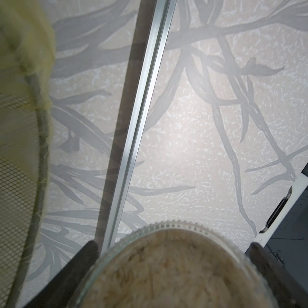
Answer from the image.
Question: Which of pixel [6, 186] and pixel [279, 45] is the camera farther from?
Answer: pixel [279, 45]

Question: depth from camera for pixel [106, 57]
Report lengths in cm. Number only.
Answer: 32.5

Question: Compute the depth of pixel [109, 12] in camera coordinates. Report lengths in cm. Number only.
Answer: 29.4

